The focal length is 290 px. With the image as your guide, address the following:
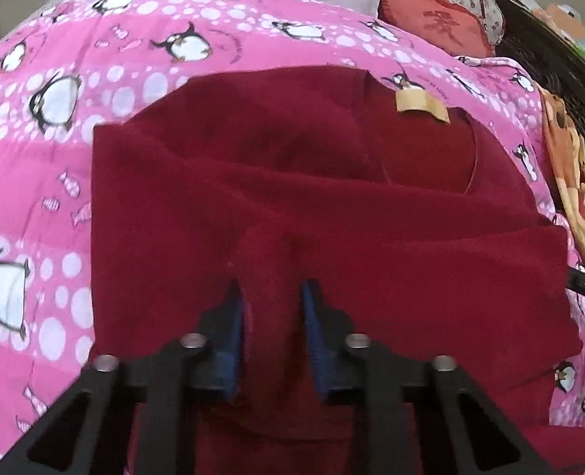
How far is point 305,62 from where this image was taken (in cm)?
19.0

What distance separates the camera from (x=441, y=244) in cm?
15.5

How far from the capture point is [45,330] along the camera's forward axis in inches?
4.32

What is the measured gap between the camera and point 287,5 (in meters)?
0.257

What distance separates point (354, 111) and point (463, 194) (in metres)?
0.098

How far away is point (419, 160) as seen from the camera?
179 mm

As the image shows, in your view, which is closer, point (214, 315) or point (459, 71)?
point (214, 315)

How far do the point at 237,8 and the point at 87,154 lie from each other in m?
0.201

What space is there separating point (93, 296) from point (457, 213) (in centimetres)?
21.7

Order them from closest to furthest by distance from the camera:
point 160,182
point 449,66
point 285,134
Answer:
point 160,182
point 285,134
point 449,66

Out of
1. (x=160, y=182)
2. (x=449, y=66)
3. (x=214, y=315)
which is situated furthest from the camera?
(x=449, y=66)

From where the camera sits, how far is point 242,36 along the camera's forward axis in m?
0.193

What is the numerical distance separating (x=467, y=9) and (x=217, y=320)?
1.104 m

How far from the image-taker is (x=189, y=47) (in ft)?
0.571

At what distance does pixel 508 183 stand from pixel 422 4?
2.295 feet

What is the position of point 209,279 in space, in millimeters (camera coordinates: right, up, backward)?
(-38, -20, -129)

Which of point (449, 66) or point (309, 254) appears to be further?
point (449, 66)

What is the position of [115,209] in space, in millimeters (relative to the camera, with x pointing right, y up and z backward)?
(-91, 13, -129)

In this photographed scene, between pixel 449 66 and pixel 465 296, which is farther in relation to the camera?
pixel 449 66

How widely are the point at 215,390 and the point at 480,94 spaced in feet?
1.168

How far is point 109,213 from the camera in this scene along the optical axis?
0.128m

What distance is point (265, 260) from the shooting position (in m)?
0.128

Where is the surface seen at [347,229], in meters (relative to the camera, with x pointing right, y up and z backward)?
(0.029, 0.004, -0.148)
